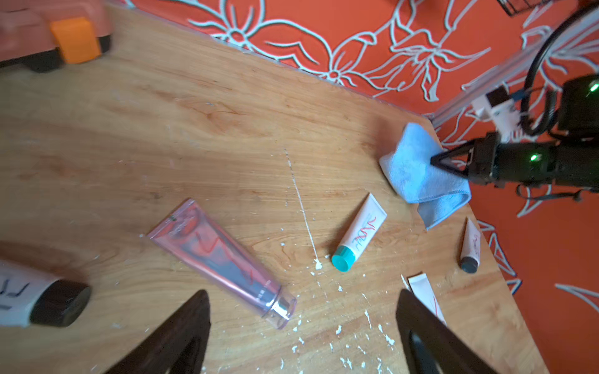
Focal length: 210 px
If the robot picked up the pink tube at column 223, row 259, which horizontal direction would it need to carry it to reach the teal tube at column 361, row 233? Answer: right
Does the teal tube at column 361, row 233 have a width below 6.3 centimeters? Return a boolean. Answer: True
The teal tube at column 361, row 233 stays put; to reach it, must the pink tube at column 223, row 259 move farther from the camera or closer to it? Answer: farther
